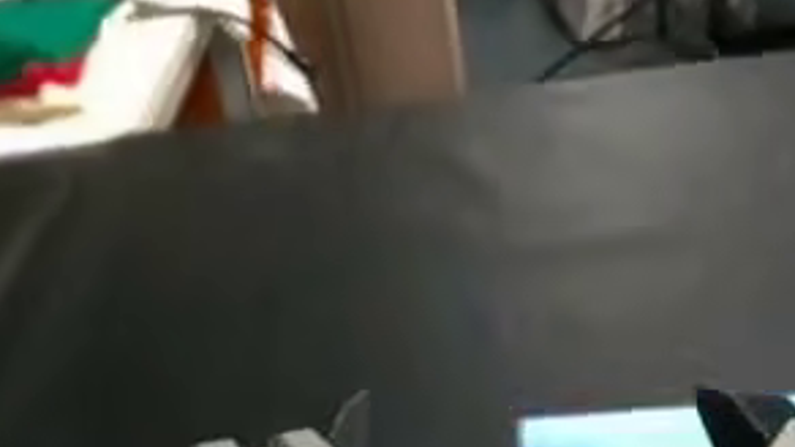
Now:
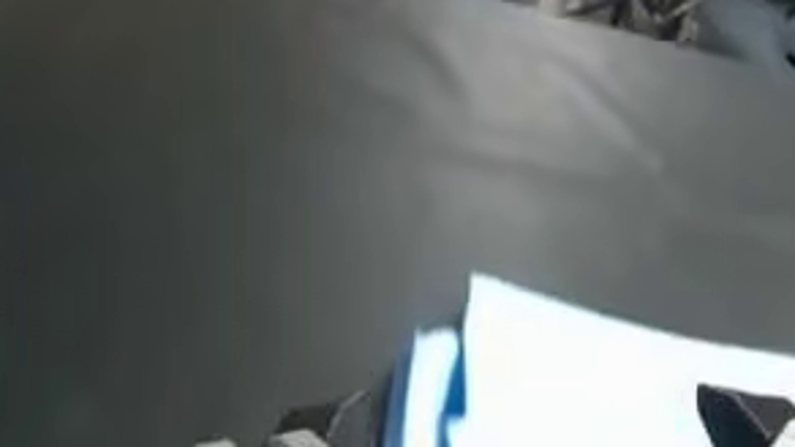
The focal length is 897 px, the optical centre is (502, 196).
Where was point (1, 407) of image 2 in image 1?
out of view
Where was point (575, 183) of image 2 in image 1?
[614, 245]
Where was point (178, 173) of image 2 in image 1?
[274, 365]
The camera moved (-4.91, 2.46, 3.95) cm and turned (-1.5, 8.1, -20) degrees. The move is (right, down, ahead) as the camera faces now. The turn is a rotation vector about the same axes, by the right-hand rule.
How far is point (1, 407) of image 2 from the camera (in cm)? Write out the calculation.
Same point in image 1: out of view, so can't triangulate
Depth by eye ≈ 23.0 cm
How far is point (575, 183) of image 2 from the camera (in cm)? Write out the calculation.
Same point in image 1: (614, 245)
Lens distortion: small
Corrected for the turn = (614, 245) rotated by (1.5, -8.1, 20) degrees = (470, 235)
Shift in x = 470 - 575 = -105 px
Pixels from centre = 470 - 502 = -32 px
Depth = (focal length * move right - pixels from centre * move ahead) / shift = (897 * (-4.91) - (-32) * 3.95) / (-105) = (-4404.27 - (-126.4)) / (-105) = -4277.87 / (-105) = 40.7 cm
